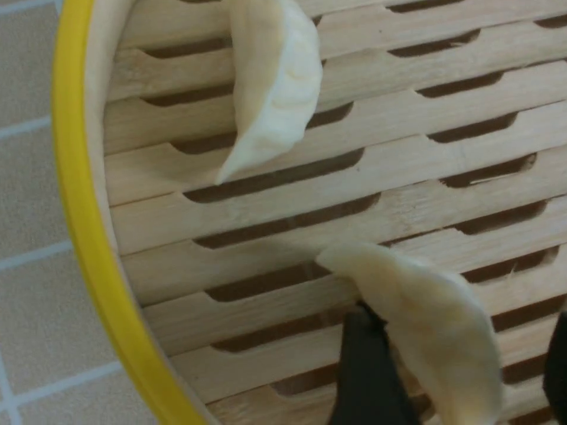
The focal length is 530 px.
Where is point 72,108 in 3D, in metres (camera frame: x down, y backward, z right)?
(-0.021, -0.109, -0.043)

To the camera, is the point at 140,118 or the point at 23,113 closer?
the point at 140,118

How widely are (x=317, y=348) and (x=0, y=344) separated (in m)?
0.095

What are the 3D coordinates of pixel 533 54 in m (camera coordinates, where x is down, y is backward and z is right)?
(-0.050, -0.175, 0.079)

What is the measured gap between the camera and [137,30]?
0.495 ft

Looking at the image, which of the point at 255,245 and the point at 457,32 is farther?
the point at 457,32

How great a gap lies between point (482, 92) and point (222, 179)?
0.087m

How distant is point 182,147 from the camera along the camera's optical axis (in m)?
0.149

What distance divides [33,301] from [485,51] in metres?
0.162

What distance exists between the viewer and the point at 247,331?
142 millimetres

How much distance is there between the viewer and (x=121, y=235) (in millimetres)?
140

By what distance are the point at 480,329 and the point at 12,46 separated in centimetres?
16.8

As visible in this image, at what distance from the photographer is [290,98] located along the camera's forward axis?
0.144m

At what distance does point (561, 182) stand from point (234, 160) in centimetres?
10.1

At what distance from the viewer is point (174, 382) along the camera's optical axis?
0.351 ft

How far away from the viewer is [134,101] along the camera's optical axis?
0.485ft

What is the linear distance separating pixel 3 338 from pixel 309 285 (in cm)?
9.4

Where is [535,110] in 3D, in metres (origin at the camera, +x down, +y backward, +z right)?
(-0.032, -0.171, 0.078)

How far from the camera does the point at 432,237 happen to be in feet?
0.515

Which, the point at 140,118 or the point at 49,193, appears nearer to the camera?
the point at 140,118

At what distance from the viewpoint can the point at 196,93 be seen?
153mm
